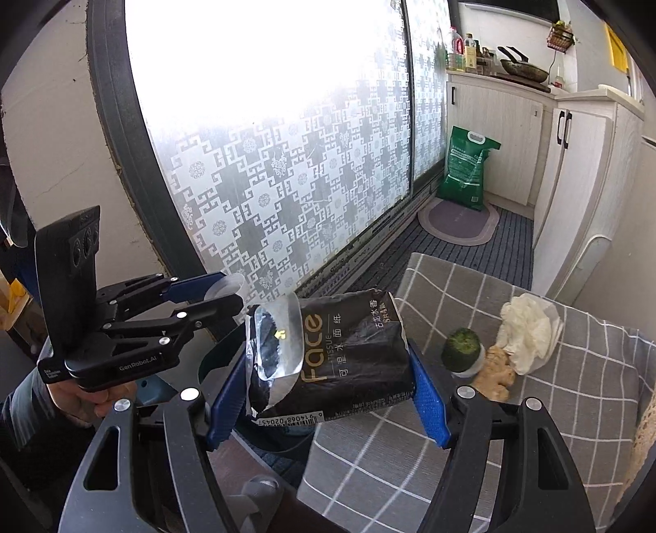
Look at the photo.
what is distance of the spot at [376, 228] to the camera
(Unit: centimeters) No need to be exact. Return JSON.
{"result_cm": 89}
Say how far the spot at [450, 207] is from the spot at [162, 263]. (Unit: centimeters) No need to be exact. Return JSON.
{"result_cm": 128}
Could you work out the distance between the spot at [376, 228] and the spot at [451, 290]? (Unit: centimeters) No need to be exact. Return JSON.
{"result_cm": 71}
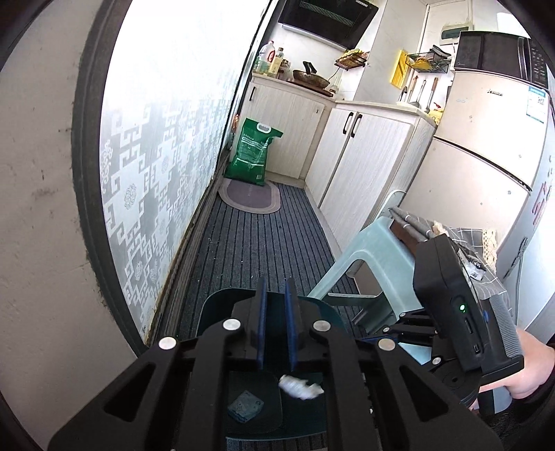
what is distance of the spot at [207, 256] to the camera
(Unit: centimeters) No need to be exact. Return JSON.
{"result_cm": 74}
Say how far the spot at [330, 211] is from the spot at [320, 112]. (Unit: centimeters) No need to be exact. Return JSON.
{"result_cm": 74}
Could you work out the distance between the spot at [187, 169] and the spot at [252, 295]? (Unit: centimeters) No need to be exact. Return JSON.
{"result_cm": 31}
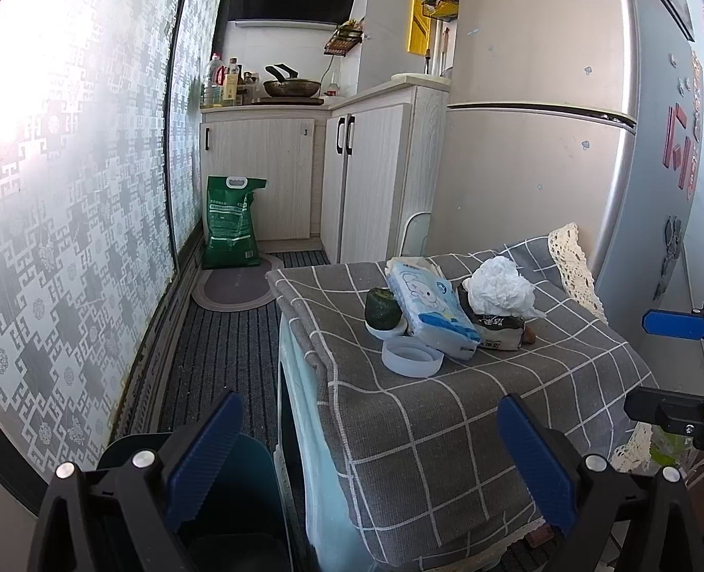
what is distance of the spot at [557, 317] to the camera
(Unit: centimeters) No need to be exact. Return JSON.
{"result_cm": 26}
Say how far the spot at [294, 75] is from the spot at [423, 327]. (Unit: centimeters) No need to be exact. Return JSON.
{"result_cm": 174}
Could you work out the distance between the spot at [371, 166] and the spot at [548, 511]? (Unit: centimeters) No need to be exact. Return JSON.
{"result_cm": 83}
